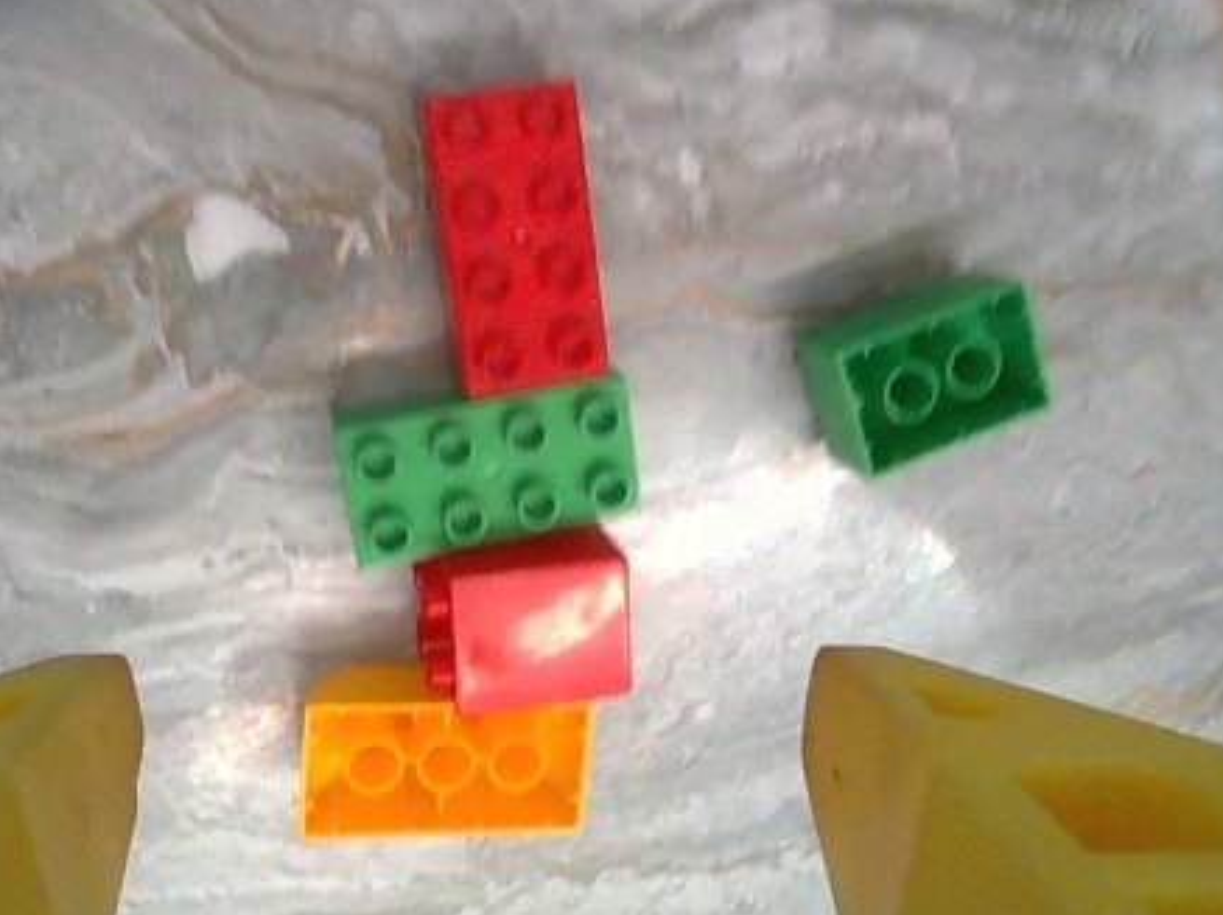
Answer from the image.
### Which of the image's two halves, left or right, should you print if you want the small green lego at (x=919, y=370) out of the print?
Left.

### Dragging the mouse pointer from the small red lego at (x=524, y=622) to the small green lego at (x=919, y=370) in this image, which way would it move, left or right?
Right.

